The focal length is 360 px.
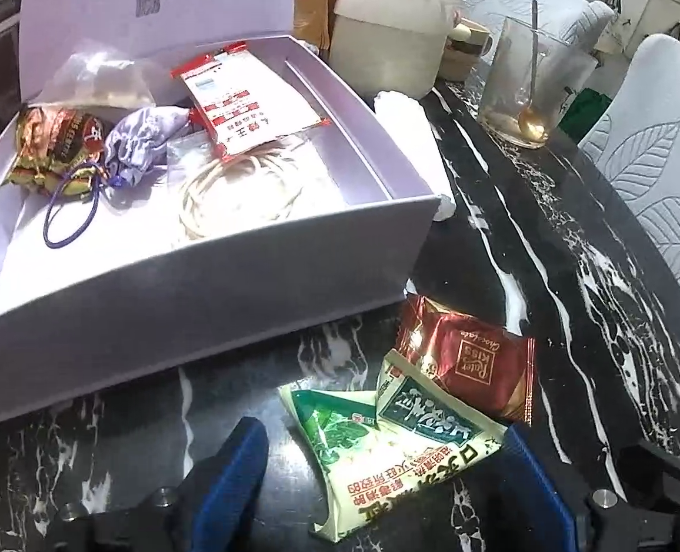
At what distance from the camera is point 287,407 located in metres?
0.12

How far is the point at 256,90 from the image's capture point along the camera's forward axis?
7.46 inches

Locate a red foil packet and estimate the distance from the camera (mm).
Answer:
(466,364), 129 mm

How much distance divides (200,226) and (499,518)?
17.4 centimetres

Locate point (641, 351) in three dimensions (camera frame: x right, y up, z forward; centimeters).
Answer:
(18.0, -3.9, 15.8)

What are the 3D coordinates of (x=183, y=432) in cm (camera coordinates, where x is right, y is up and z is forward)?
(-5.9, -5.4, 11.4)

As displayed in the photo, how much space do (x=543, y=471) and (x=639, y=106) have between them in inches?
16.89

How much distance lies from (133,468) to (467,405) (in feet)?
0.42

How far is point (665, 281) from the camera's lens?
0.21 meters

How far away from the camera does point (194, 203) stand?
160 millimetres

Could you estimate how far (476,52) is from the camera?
333 millimetres

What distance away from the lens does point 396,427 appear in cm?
11.5

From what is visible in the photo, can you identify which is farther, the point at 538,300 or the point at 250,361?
the point at 538,300

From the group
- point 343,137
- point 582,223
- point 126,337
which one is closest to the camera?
point 126,337

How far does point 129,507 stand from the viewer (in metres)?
0.09

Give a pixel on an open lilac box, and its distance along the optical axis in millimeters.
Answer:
(177, 305), 107 millimeters

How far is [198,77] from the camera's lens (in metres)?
0.20

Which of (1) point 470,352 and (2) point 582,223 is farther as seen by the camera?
(2) point 582,223

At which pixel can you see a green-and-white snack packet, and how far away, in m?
[401,458], 0.107 m
